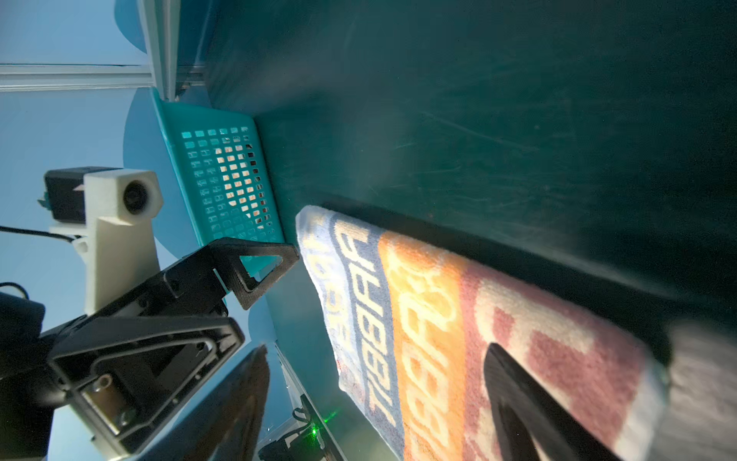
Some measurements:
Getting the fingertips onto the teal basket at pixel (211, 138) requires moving 0.188 meters to the left, 0.026 meters up and 0.258 meters forward.
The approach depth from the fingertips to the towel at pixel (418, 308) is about 0.057 meters.
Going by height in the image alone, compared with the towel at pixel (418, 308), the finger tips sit lower.
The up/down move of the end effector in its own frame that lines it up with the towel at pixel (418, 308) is 0.032 meters down.
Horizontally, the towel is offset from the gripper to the right.
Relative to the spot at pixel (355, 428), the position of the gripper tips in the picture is higher.
